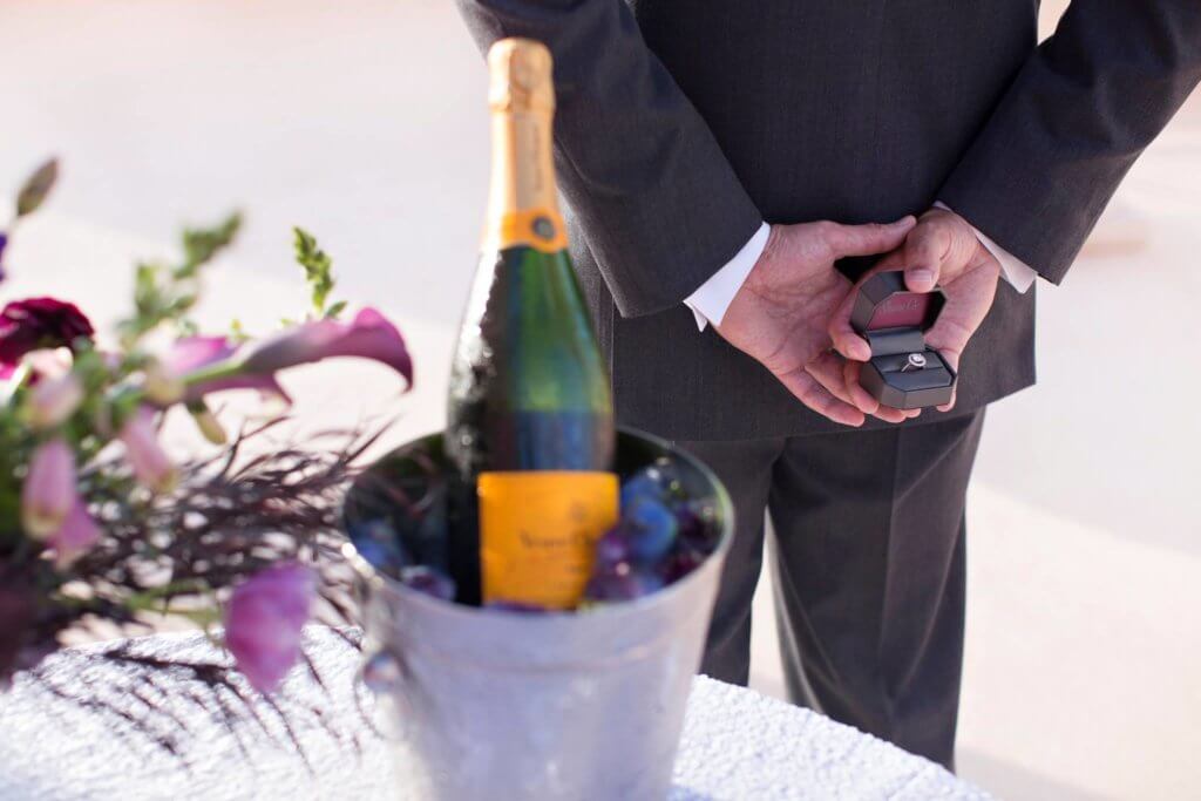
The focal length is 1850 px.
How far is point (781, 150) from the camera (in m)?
1.524
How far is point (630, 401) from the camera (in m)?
1.639
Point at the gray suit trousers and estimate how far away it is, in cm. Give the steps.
Location: (855, 571)
Edge pixels: (827, 435), (898, 745)
Apparent span = √((898 - 827)² + (745 - 435)²) = 318 px
Physical span ≈ 31.3 cm
Depth = focal length · physical span / apparent span = 1850 · 31.3 / 318 = 182.1 cm
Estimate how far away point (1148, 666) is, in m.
2.325
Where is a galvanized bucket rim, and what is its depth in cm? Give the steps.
Location: (550, 616)
Edge pixels: (362, 577), (731, 534)
Apparent span = √((731 - 362)² + (577 - 534)²) = 371 px
Physical span ≈ 18.8 cm
Depth = focal length · physical span / apparent span = 1850 · 18.8 / 371 = 93.7 cm
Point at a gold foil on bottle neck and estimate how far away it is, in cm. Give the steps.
Location: (520, 77)
Edge pixels: (510, 39), (530, 110)
Apparent span = √((530 - 510)² + (110 - 39)²) = 74 px
Physical span ≈ 4.1 cm
Depth = focal length · physical span / apparent span = 1850 · 4.1 / 74 = 102.5 cm
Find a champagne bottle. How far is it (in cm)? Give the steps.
Location: (528, 374)
Edge pixels: (522, 43), (537, 605)
Apparent span = √((537 - 522)² + (605 - 43)²) = 562 px
Physical span ≈ 31.8 cm
Depth = focal length · physical span / apparent span = 1850 · 31.8 / 562 = 104.7 cm
